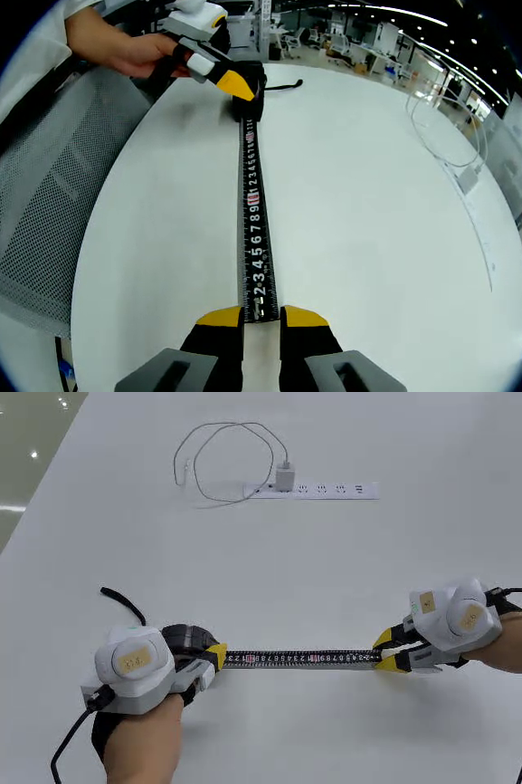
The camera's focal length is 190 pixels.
<question>whats closer to the camera the spot at pixel (176,265) or the spot at pixel (390,145)</question>
<answer>Closer: the spot at pixel (176,265)</answer>
<question>Give me the depth of the spot at pixel (267,269).</question>
<answer>Maybe 131 millimeters.</answer>
<question>How far off is the spot at pixel (271,156) from whoever took this picture?</question>
<answer>Somewhere near 221 millimeters.</answer>
<question>What's the depth of the spot at pixel (190,170) in this frame?</question>
<answer>The camera is 204 millimeters from the spot at pixel (190,170).</answer>
<question>For this image, determine the depth of the spot at pixel (316,362).</question>
<answer>Close to 45 millimeters.</answer>
<question>depth from camera for the spot at pixel (375,323)</question>
<answer>113 millimeters from the camera.</answer>
<question>How far is the spot at pixel (375,323) from the spot at pixel (267,269)?</question>
<answer>I'd say 106 millimeters.</answer>
<question>What is the direct line distance between the spot at pixel (190,170) and the spot at pixel (316,362)?</question>
<answer>About 206 millimeters, straight-line.</answer>
